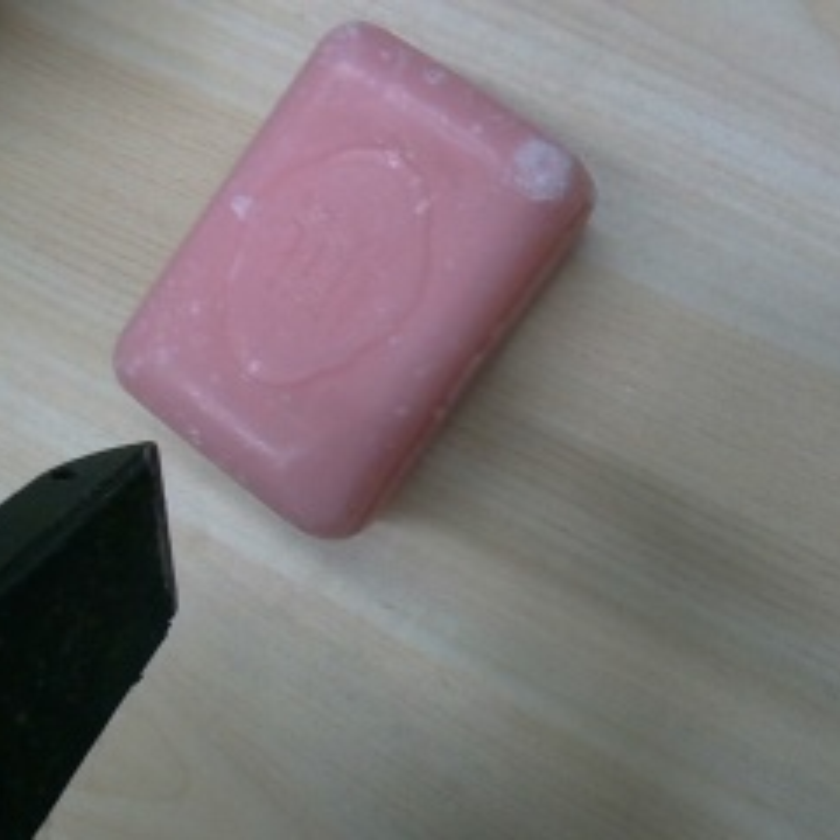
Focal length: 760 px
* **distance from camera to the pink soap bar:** 12.2 centimeters
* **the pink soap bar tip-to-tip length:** 7.5 centimeters
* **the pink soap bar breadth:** 5.2 centimeters
